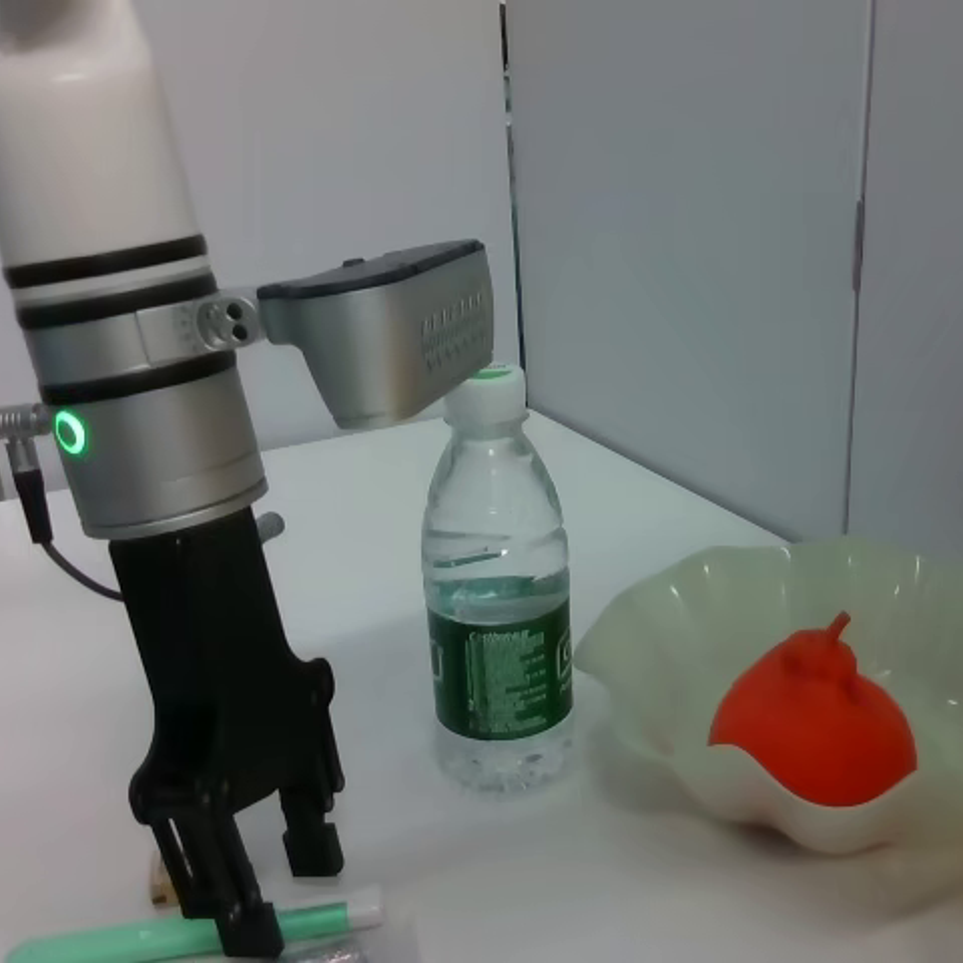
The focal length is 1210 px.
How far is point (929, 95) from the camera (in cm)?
58.7
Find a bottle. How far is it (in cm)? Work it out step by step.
Location: (496, 594)
Edge pixels: (424, 581), (568, 576)
Span in pixels = sqrt((568 - 424)^2 + (581 - 576)^2) = 144 px
Real span ≈ 5.8 cm
Depth = focal length * real span / span in pixels = 1210 * 5.8 / 144 = 48.7 cm
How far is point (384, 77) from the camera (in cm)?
89.7
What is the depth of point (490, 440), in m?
0.473
